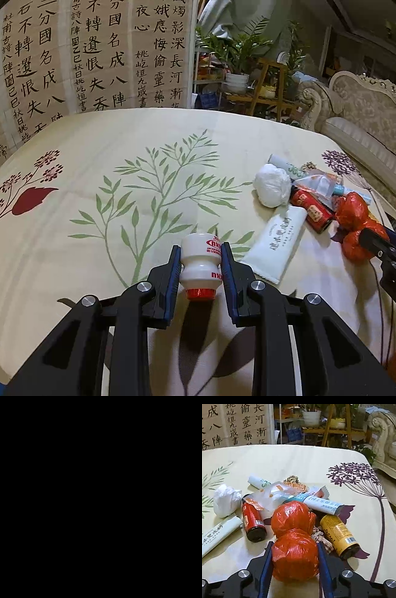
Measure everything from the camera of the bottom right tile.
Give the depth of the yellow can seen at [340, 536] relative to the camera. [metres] Roughly 0.144 m
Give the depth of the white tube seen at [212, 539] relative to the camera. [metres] Roughly 0.152 m
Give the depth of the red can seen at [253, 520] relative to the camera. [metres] Roughly 0.160 m
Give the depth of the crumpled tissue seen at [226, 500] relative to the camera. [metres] Roughly 0.175 m
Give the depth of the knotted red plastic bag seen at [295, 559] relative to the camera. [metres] Roughly 0.103 m
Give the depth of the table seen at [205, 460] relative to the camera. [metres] Roughly 0.353 m
